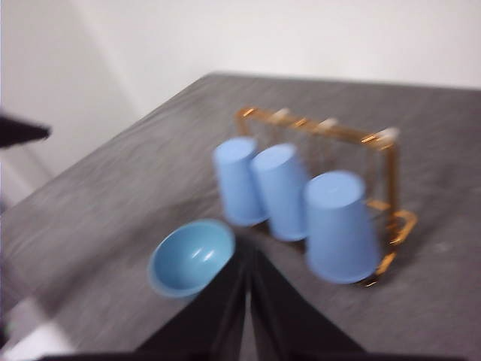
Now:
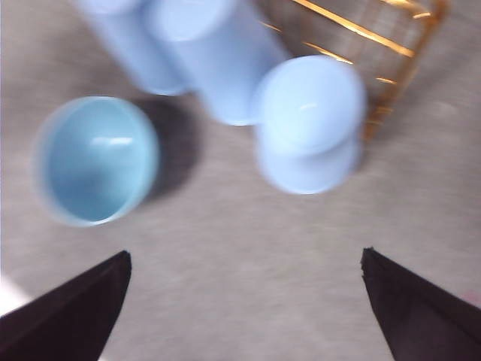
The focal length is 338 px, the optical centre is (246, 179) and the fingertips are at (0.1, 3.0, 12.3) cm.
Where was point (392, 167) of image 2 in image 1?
[411, 283]
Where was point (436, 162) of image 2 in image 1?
[443, 280]
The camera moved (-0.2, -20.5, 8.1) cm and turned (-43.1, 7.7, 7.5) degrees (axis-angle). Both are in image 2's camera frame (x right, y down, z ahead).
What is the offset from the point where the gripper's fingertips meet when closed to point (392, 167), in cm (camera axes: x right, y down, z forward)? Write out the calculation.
In image 1: (411, 283)
Lens distortion: small
Corrected for the turn = (411, 283) rotated by (43.1, -7.7, -7.5) degrees = (362, -5)
Parallax in y = -5 − 167 = -172 px
Pixels from centre = -5 − 179 = -184 px
Depth = (focal length × move down − pixels from centre × move ahead) / parallax = (338 × (-20.5) − (-184) × 8.1) / (-172) = (-6929 − (-1490.4)) / (-172) = -5438.6 / (-172) = 31.6 cm
Right of the camera = (x − centre x) × depth / focal length = (392 − 246) × 31.6 / 338 = 13.6 cm
Down from the camera = (y − centre y) × depth / focal length = (167 − 179) × 31.6 / 338 = -1.1 cm
Offset = (right, down, depth) − fingertips = (13.6, -1.1, 31.6) − (0.1, 3.0, 12.3) = (13.5, -4.1, 19.3) cm
Between the fingers? no
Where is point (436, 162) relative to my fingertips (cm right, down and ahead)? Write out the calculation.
In image 1: (443, 280)
Lens distortion: small
Corrected for the turn = (443, 280) rotated by (43.1, -7.7, -7.5) degrees = (394, -13)
Parallax in y = -13 − 162 = -175 px
Pixels from centre = -13 − 179 = -192 px
Depth = (focal length × move down − pixels from centre × move ahead) / parallax = (338 × (-20.5) − (-192) × 8.1) / (-175) = (-6929 − (-1555.2)) / (-175) = -5373.8 / (-175) = 30.7 cm
Right of the camera ≈ 17.1 cm
Down from the camera ≈ -1.5 cm
Offset = (right, down, depth) − fingertips = (17.1, -1.5, 30.7) − (0.1, 3.0, 12.3) = (17.0, -4.5, 18.4) cm
Between the fingers? no
